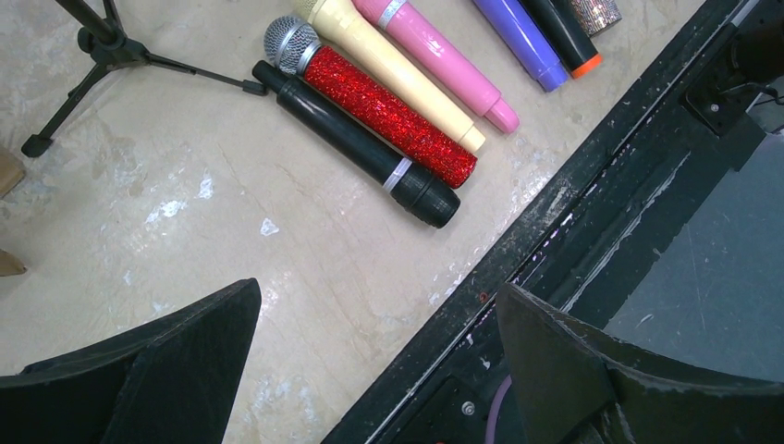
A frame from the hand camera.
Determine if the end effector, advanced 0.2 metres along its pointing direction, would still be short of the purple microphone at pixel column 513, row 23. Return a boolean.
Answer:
true
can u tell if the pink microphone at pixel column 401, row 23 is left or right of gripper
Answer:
right
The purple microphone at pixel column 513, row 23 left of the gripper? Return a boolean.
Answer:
false
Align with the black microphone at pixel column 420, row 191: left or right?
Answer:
right
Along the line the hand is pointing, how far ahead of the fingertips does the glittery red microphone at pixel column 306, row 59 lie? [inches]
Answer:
roughly 10.7 inches
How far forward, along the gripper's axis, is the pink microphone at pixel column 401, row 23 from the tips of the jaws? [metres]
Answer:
roughly 0.324 metres
